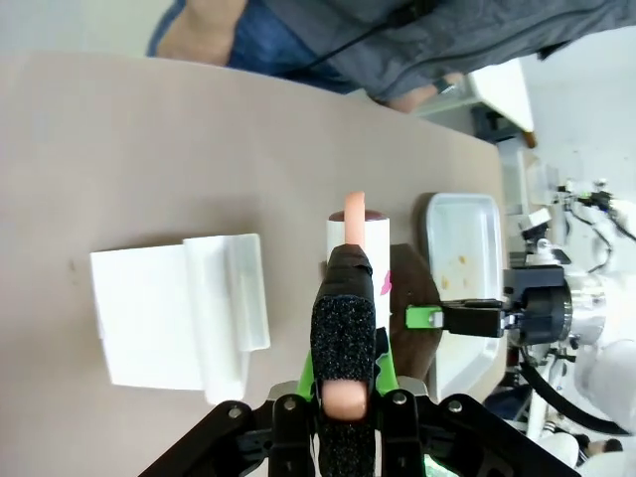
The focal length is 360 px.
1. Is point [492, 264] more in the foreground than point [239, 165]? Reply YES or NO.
NO
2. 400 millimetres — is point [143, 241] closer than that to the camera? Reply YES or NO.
YES
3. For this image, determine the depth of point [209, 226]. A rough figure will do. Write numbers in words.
three hundred two millimetres
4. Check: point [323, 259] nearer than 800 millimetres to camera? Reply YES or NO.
YES
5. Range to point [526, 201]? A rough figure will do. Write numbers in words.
one thousand five hundred forty-two millimetres
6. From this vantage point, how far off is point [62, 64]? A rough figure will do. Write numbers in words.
two hundred seven millimetres
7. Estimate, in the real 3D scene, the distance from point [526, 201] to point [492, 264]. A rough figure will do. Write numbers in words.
one thousand sixty-seven millimetres
